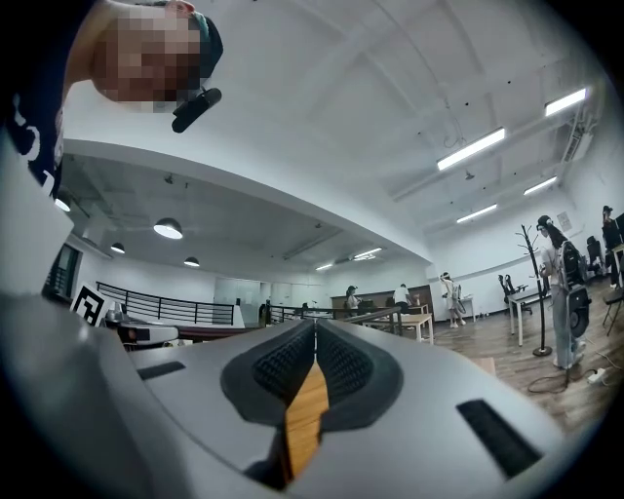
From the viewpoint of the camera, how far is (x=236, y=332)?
0.81m

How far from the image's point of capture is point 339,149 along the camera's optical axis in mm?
2438

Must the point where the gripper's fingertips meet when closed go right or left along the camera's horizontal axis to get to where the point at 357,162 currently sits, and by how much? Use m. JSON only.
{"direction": "right", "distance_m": 0.851}

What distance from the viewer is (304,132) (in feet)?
6.64

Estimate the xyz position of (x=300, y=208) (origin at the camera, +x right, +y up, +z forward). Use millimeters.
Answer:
(-163, 439, 1587)

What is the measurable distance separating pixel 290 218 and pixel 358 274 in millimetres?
4310

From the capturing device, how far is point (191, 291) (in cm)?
476.2

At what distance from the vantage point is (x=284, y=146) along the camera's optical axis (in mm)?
1597

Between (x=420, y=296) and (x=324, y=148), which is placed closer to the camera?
(x=324, y=148)

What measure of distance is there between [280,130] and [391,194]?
2999mm

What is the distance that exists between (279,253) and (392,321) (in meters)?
5.66

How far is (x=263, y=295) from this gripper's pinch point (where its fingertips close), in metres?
7.19

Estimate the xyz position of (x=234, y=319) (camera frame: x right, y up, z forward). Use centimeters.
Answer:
(-326.1, -287.2, 515.9)

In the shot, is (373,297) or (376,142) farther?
(373,297)

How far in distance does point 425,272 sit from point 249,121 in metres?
6.37

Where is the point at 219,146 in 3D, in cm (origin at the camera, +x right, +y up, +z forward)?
(-88.8, 94.1, 106.7)

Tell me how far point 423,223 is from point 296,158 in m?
4.69

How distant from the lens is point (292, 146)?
1706mm

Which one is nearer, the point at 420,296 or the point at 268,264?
the point at 420,296

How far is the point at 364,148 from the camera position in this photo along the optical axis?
93.59 inches

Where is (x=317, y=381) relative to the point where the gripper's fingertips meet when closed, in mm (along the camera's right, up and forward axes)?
(16, -636, 498)

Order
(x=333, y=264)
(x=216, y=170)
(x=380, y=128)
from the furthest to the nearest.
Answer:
1. (x=333, y=264)
2. (x=380, y=128)
3. (x=216, y=170)

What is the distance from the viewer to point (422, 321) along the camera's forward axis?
6.416 feet

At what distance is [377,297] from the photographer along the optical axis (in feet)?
19.52

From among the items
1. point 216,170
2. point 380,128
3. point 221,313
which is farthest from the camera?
point 221,313

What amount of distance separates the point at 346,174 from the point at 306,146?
2.672ft

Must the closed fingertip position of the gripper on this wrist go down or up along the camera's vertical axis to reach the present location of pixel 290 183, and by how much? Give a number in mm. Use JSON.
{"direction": "up", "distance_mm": 713}
